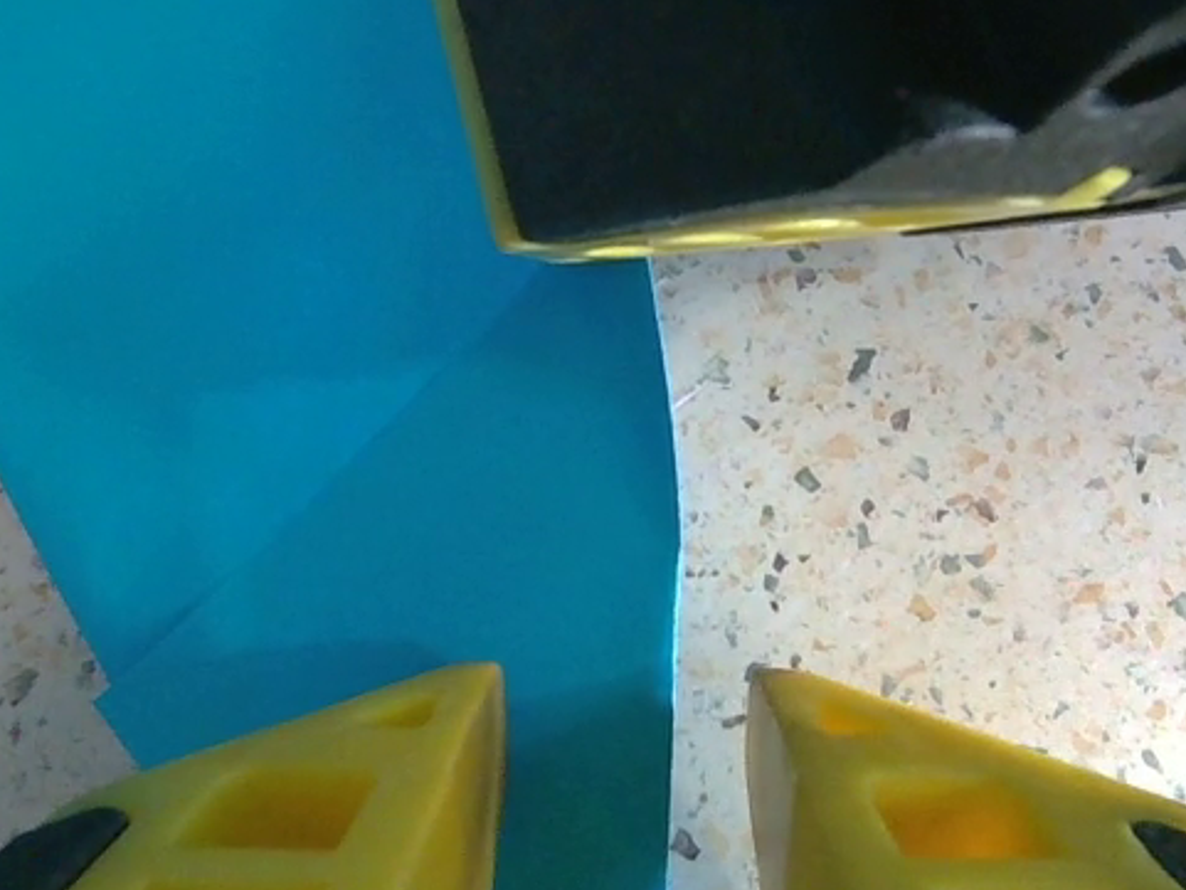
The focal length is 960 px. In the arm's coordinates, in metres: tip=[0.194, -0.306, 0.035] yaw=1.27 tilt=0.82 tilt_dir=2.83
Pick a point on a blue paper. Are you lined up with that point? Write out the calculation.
Blue paper: at (321, 449)
Going straight down, the gripper lands at: (625, 715)
Gap right in the picture ≈ -0.041 m
Gap up in the picture ≈ 0.033 m
Picture right, in the arm's axes = (cos(yaw), sin(yaw)) = (cos(1.27), sin(1.27)) = (0.296, 0.955)
Picture up, in the arm's axes = (-sin(yaw), cos(yaw)) = (-0.955, 0.296)
Move = gap right * picture right + gap up * picture up = -0.041 * (0.296, 0.955) + 0.033 * (-0.955, 0.296) = (-0.044, -0.029) m
Target = tip + move = (0.194, -0.306) + (-0.044, -0.029) = (0.150, -0.335) m
Distance to move = sqrt((-0.044)^2 + (-0.029)^2) = 0.053 m
Lined up (within 0.02 m)? 0.053 >= 0.02, so no
